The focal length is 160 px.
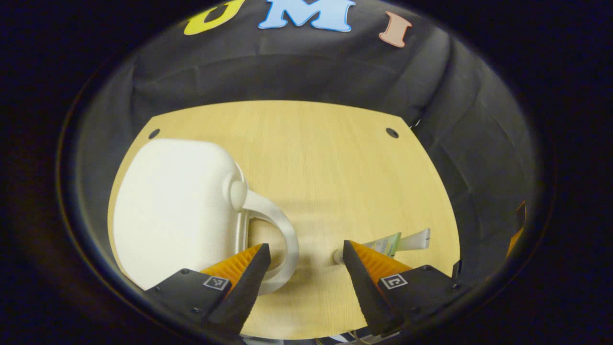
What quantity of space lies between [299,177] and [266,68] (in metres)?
0.61

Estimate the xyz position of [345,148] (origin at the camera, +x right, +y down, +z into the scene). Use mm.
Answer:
(110, -87, 419)

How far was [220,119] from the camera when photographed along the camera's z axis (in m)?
0.44

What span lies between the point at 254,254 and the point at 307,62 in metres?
0.77

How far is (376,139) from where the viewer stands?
1.553 ft

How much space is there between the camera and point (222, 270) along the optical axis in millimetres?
79

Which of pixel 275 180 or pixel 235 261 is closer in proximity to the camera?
pixel 235 261

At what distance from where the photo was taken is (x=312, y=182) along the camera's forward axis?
1.099 ft

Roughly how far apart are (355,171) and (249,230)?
28.8 cm

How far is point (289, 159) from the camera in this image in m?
0.37

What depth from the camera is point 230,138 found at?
1.265 feet

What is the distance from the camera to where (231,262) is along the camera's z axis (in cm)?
9.2

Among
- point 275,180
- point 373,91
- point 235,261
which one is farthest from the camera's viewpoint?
point 373,91

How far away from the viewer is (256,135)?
15.90 inches

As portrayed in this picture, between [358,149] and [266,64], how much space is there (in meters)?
0.59

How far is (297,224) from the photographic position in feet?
0.90

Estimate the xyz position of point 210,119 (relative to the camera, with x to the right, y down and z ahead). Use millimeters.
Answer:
(-338, -224, 433)

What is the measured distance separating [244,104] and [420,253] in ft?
2.63

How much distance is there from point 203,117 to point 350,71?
2.247 feet

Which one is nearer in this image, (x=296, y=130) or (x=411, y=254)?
(x=411, y=254)

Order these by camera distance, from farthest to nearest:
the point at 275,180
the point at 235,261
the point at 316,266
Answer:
1. the point at 275,180
2. the point at 316,266
3. the point at 235,261

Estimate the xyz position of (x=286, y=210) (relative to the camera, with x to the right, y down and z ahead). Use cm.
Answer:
(-3.8, 7.7, 28.9)
